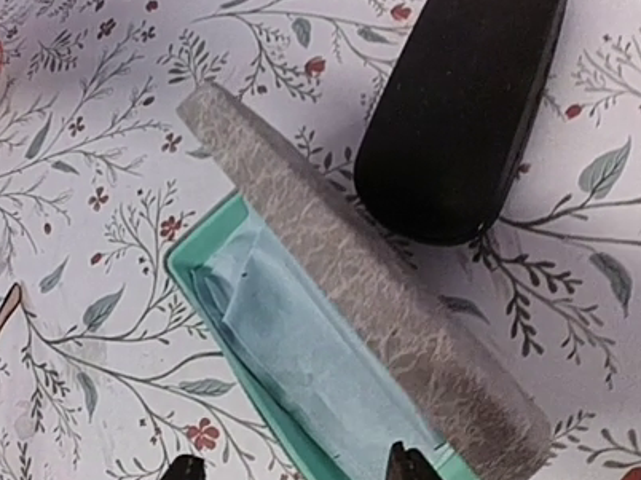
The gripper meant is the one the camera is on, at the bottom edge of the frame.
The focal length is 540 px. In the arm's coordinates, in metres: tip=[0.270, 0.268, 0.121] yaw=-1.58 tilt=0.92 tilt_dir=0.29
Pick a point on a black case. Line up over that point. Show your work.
Black case: pixel (444, 141)
Spot straight below the gripper: (407, 446)
Offset right in the image ≈ 0.030 m
Offset up in the image ≈ 0.106 m
Image right, in the arm's axes = (cos(yaw), sin(yaw)) = (cos(-1.58), sin(-1.58)) = (-0.009, -1.000)
Image up, in the arm's axes = (-sin(yaw), cos(yaw)) = (1.000, -0.009)
Move = offset right * image right + offset up * image up = 0.030 * (-0.009, -1.000) + 0.106 * (1.000, -0.009) = (0.106, -0.031) m
Goal = tip + move = (0.270, 0.268) + (0.106, -0.031) = (0.376, 0.237) m
Distance to move = sqrt(0.106^2 + (-0.031)^2) = 0.110 m
Lined up already (within 0.02 m)? 0.110 >= 0.02, so no
